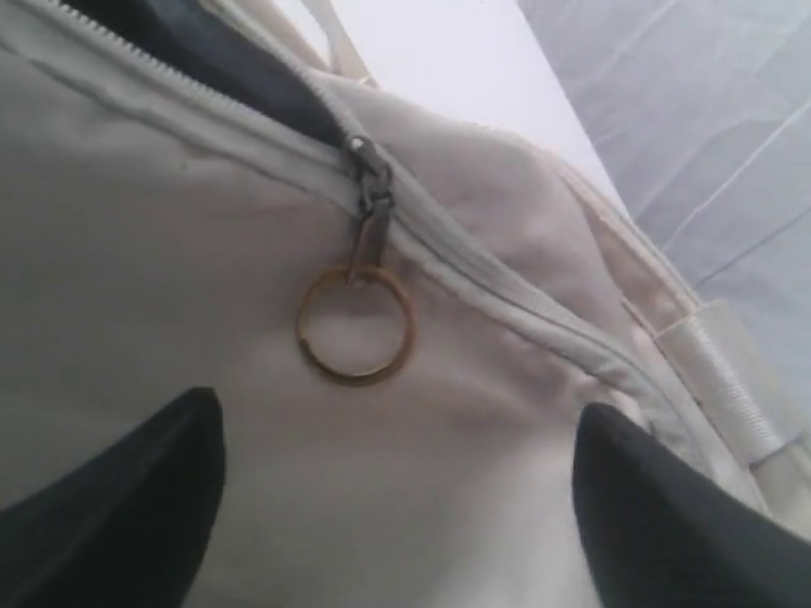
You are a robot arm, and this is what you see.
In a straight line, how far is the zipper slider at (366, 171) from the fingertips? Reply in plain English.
The distance separating the zipper slider at (366, 171) from the fingertips is 58 mm.

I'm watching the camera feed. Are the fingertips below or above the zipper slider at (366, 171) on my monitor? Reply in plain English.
The fingertips appear below the zipper slider at (366, 171) in the picture.

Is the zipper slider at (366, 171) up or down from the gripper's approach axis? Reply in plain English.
For pointing at the zipper slider at (366, 171), the required vertical shift in the end effector's frame is up.

